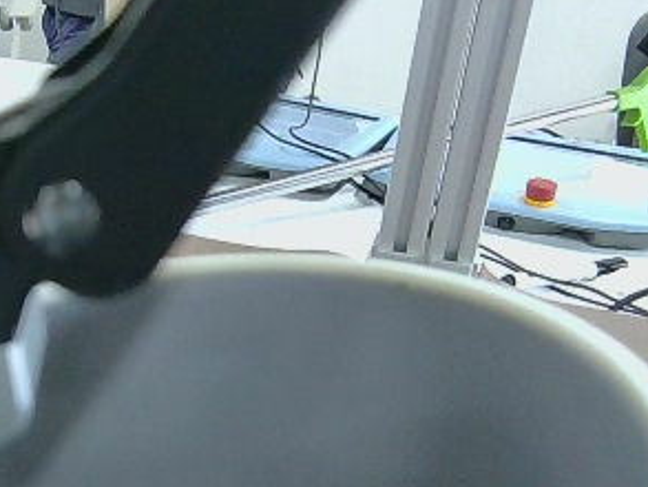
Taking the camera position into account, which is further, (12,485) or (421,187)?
(421,187)

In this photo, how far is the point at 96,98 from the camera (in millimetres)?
90

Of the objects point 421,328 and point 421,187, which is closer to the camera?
point 421,328

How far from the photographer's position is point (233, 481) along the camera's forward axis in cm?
15.0

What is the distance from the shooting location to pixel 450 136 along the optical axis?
24.49 inches

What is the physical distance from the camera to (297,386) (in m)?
0.149

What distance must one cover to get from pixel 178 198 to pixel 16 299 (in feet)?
0.064

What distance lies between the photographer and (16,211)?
9.4 cm

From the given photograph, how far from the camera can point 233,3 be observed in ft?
0.285

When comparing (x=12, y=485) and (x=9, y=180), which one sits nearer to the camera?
(x=9, y=180)

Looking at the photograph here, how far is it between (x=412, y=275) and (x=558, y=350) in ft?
0.073

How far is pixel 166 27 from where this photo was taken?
0.087 m

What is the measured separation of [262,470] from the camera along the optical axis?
15.1cm

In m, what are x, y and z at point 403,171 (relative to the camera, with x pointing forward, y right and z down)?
(0.635, 0.047, -0.043)

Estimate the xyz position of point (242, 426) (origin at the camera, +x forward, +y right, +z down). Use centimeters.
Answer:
(15.0, -1.2, 2.7)

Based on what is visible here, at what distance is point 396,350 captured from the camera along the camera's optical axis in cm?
14.4

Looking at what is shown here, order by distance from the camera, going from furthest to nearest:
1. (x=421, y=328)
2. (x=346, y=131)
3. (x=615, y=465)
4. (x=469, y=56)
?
1. (x=346, y=131)
2. (x=469, y=56)
3. (x=421, y=328)
4. (x=615, y=465)

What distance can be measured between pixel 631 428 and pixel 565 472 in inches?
0.50

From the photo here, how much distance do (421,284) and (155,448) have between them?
4.5cm

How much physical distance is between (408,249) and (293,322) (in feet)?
1.692

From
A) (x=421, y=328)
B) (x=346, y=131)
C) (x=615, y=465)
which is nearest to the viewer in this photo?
(x=615, y=465)

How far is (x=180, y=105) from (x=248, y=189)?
91.8 cm

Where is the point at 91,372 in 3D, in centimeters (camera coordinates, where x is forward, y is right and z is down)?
(13.9, -3.2, 1.8)
